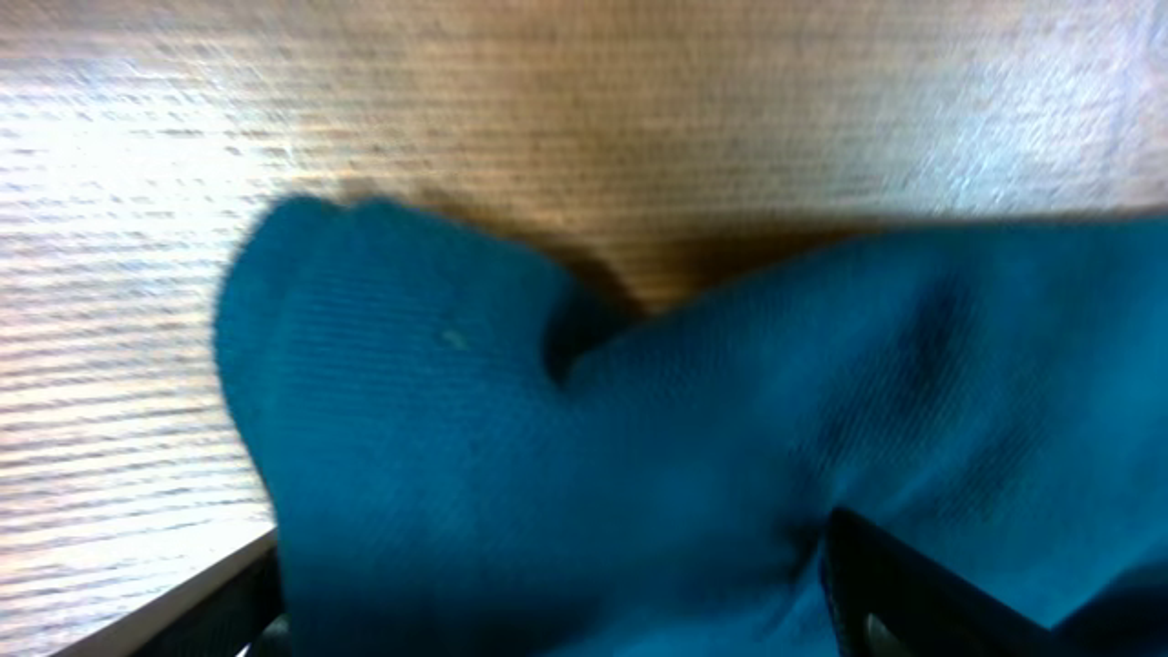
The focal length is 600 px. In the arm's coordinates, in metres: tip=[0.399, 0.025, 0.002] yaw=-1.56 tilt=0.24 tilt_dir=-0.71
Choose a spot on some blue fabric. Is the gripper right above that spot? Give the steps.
Blue fabric: at (557, 471)
Spot straight below the gripper: (579, 539)
Gap right in the picture ~ -0.004 m
Gap up in the picture ~ 0.014 m
Picture right, in the arm's axes = (cos(yaw), sin(yaw)) = (cos(-1.56), sin(-1.56)) = (0.011, -1.000)
Picture up, in the arm's axes = (-sin(yaw), cos(yaw)) = (1.000, 0.011)
Move = gap right * picture right + gap up * picture up = -0.004 * (0.011, -1.000) + 0.014 * (1.000, 0.011) = (0.014, 0.004) m
Goal = tip + move = (0.399, 0.025) + (0.014, 0.004) = (0.413, 0.029) m
Distance to move = sqrt(0.014**2 + 0.004**2) = 0.015 m
Lined up (within 0.02 m)? 0.015 < 0.02, so yes
